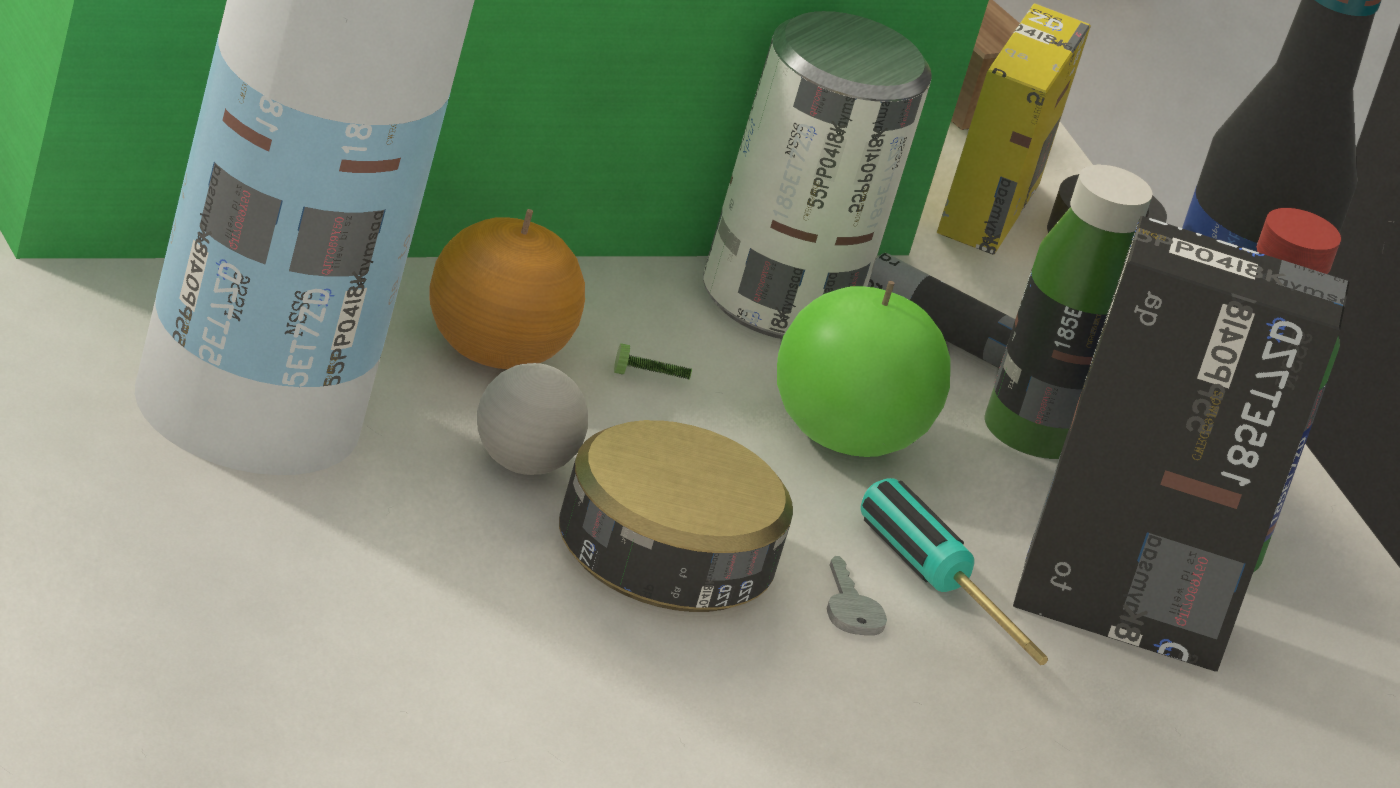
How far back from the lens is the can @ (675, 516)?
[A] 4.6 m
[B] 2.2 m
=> B
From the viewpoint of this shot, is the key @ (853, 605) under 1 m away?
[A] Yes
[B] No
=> B
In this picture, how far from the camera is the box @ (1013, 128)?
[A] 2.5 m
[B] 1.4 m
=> A
